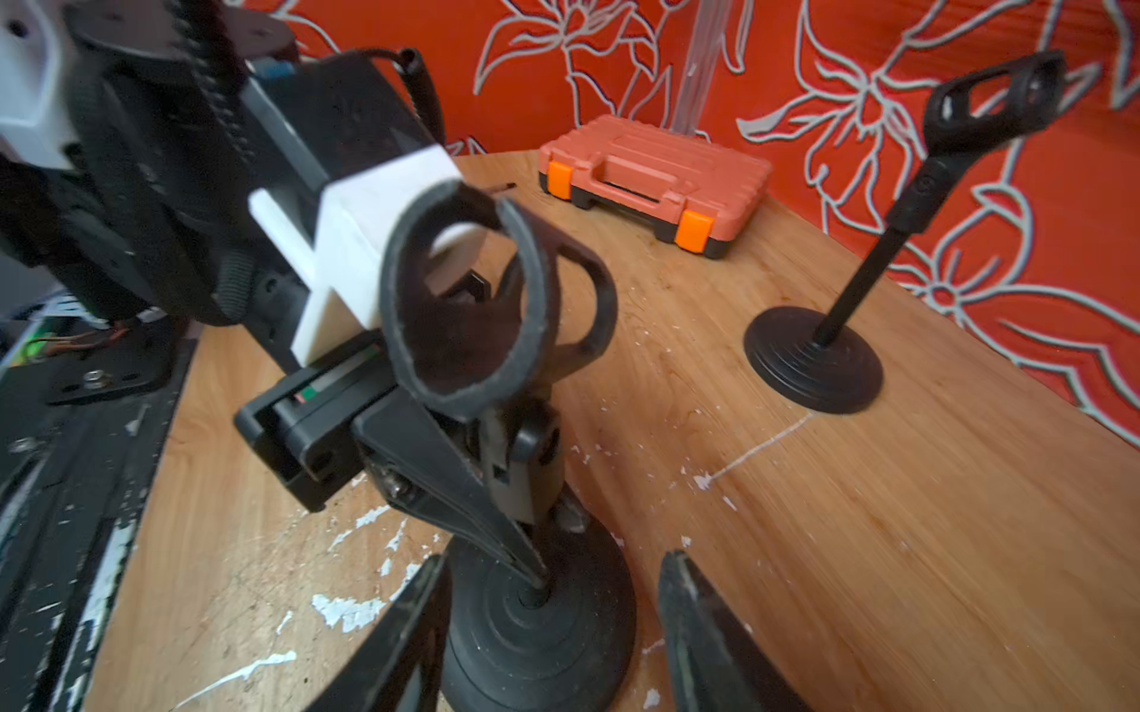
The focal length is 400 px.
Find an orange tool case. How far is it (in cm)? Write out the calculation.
Position in the image: (690, 184)
Edges: (544, 145), (751, 213)
Span in the image = sqrt((751 - 544)^2 + (213 - 145)^2) = 218 px
Actual span ≈ 27.1 cm
Depth = focal length * actual span / span in the image = 400 * 27.1 / 218 = 49.7 cm
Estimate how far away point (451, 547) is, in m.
0.229
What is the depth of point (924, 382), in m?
0.360
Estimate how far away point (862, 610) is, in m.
0.233
